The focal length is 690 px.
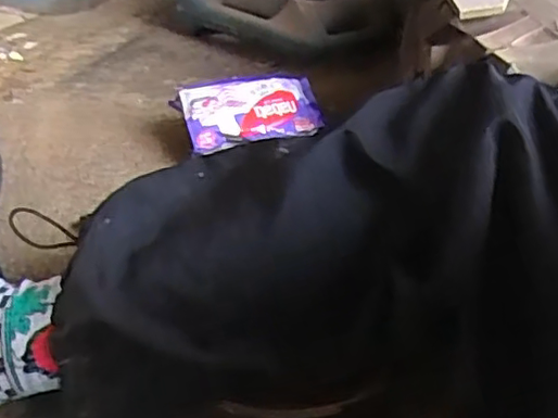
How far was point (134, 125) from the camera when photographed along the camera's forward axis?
0.827 metres

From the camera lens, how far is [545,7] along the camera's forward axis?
618 millimetres

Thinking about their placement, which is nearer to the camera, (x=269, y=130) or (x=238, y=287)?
(x=238, y=287)

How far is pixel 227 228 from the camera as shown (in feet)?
1.535

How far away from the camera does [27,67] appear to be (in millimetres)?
926

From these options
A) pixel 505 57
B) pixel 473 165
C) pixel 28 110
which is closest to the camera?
pixel 473 165

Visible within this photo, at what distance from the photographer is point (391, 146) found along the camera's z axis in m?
0.466

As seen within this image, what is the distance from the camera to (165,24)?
3.347 ft

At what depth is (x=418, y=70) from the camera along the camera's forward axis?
66.6 cm

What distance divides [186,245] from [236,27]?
53.9 centimetres

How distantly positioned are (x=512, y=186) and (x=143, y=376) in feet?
0.891

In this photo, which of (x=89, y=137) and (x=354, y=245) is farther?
(x=89, y=137)

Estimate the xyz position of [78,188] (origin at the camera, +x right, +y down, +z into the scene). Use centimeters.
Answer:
(-21.1, -2.2, 73.2)

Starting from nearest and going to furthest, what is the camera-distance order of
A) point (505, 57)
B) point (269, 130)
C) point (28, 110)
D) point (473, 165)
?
point (473, 165)
point (505, 57)
point (269, 130)
point (28, 110)

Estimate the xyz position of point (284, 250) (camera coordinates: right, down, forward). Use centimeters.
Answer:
(0.4, 2.8, 46.4)

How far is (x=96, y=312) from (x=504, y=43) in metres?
0.392

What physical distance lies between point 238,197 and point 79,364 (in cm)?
15.3

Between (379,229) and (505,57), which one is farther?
(505,57)

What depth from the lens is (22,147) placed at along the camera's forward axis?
77.0cm

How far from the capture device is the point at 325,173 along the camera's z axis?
467mm

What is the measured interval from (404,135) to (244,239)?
0.129 m

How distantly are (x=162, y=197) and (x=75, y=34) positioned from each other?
1.875 feet

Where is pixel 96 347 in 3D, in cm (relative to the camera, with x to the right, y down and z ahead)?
(-12.0, 9.1, 45.5)
